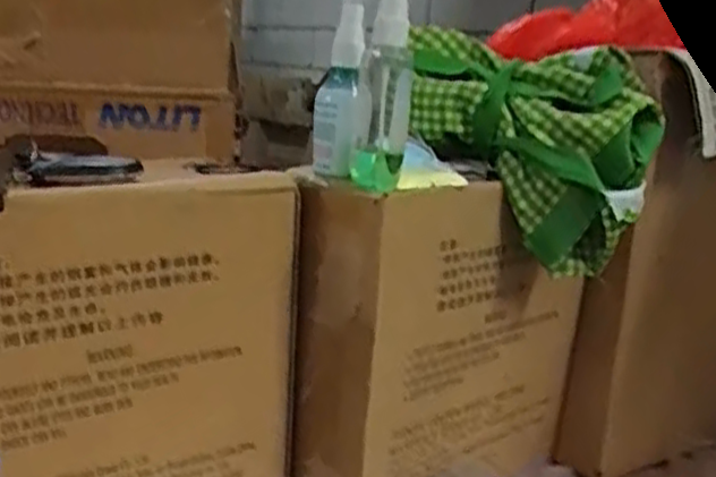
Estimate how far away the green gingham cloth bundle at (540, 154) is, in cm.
63.9
